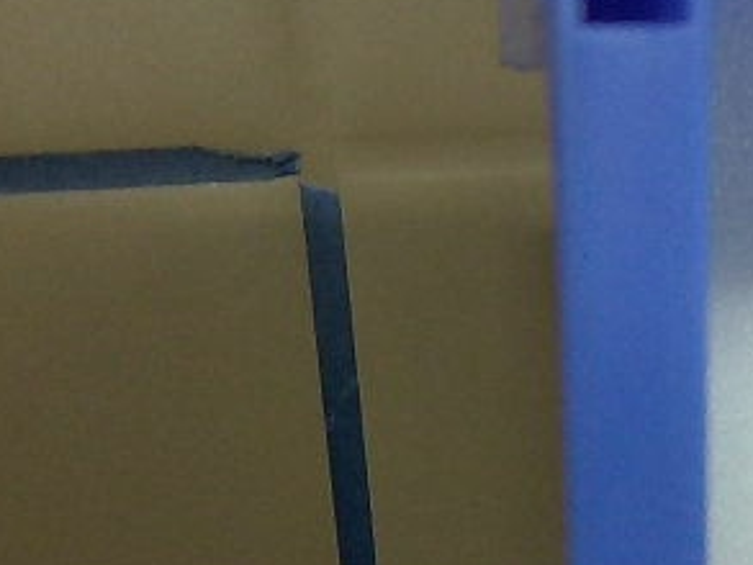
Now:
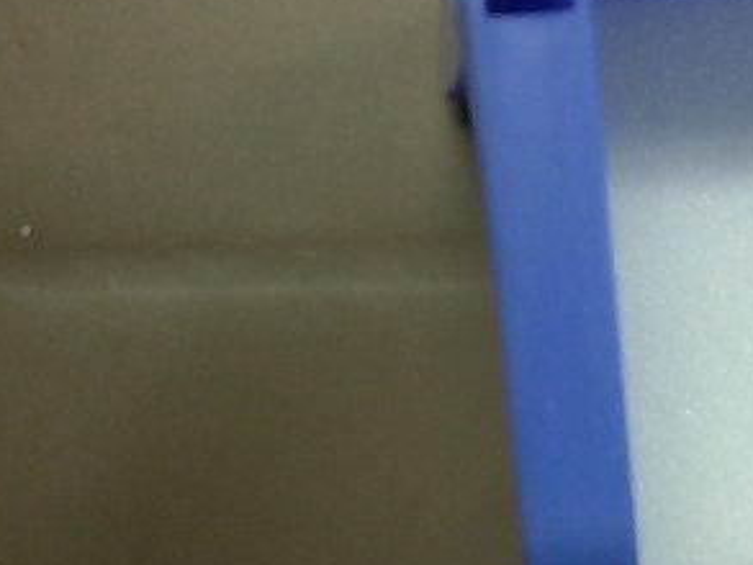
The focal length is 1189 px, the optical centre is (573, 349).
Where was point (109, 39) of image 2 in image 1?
out of view
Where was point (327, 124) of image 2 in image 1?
out of view
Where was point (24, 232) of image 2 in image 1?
out of view
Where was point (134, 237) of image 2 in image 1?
out of view
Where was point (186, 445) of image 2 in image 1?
out of view
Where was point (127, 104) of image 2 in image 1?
out of view
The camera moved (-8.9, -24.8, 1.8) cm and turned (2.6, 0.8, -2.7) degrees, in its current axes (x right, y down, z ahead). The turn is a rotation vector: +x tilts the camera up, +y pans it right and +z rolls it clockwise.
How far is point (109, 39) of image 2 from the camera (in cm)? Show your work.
Match in image 1: out of view, so can't triangulate
Depth ≈ 23.7 cm
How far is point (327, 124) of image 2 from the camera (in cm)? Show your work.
Match in image 1: out of view, so can't triangulate
Depth ≈ 24.3 cm
